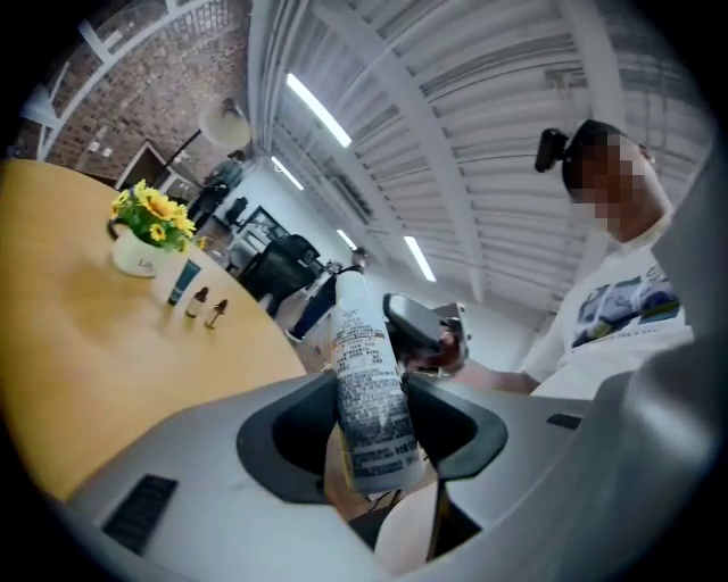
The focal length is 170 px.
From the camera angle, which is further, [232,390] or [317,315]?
[317,315]

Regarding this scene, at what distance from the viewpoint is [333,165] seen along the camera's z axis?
10.903ft

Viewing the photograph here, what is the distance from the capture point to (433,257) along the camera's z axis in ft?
12.939

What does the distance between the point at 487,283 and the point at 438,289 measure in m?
1.192

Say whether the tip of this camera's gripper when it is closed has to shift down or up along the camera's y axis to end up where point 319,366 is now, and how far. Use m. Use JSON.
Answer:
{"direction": "down", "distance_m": 1.159}

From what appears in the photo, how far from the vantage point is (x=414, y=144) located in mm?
1903

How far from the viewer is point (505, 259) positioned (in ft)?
7.737

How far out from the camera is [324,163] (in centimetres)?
343.2

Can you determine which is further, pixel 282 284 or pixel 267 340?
pixel 282 284

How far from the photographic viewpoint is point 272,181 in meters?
4.286

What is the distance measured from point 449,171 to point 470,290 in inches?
106.17

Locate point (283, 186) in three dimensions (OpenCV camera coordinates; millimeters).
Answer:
(-2568, -3011, 4482)

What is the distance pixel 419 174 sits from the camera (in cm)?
230.7

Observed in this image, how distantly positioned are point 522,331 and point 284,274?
364.1 cm

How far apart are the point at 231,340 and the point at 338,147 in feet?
10.793

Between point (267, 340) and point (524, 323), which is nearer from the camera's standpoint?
point (267, 340)

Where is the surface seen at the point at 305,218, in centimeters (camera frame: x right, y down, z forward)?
(-192.1, -205.1, 486.8)

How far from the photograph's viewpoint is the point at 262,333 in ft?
1.698

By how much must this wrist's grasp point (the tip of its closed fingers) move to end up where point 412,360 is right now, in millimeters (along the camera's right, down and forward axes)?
(47, 40, 90)

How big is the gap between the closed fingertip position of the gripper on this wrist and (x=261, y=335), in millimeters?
542

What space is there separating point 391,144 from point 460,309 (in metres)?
2.855

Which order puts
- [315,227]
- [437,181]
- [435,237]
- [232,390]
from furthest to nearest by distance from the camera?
[315,227]
[435,237]
[437,181]
[232,390]

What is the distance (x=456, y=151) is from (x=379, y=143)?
1232mm

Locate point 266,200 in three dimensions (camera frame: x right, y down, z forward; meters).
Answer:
(-3.023, -2.542, 4.363)

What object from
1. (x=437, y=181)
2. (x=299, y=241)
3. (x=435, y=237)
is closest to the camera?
(x=299, y=241)

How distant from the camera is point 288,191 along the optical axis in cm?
455.2

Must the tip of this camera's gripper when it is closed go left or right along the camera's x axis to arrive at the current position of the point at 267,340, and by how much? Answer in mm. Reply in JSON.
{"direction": "left", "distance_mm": 342}
